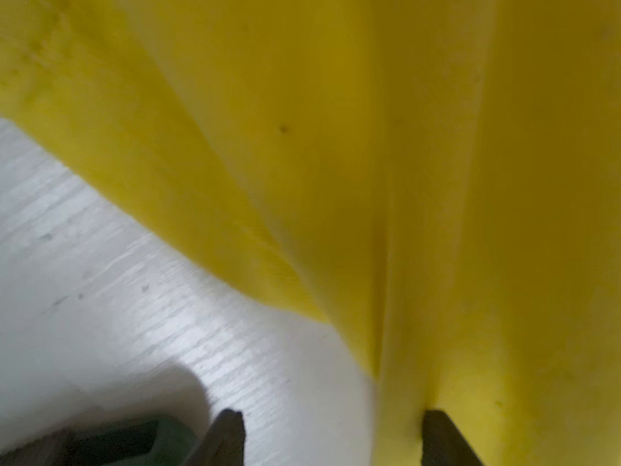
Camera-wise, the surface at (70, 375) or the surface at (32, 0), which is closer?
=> surface at (32, 0)
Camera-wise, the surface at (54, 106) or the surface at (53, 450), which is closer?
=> surface at (54, 106)
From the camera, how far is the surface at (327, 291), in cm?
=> 11
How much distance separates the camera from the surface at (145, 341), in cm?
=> 12
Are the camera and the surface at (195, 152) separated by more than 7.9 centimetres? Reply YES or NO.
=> YES
